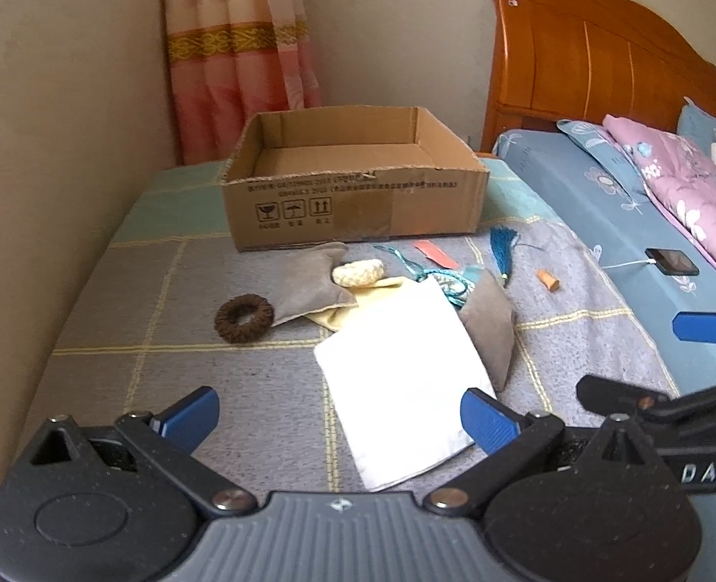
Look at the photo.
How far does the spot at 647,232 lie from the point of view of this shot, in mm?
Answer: Close to 645 millimetres.
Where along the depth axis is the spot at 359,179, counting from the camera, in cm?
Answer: Maybe 31.7 centimetres.
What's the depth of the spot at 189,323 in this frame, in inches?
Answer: Roughly 11.2 inches from the viewpoint.
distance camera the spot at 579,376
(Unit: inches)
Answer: I'd say 9.6 inches.
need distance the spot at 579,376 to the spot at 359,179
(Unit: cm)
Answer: Best guess: 24.7 centimetres.
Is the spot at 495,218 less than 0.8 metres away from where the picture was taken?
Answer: yes
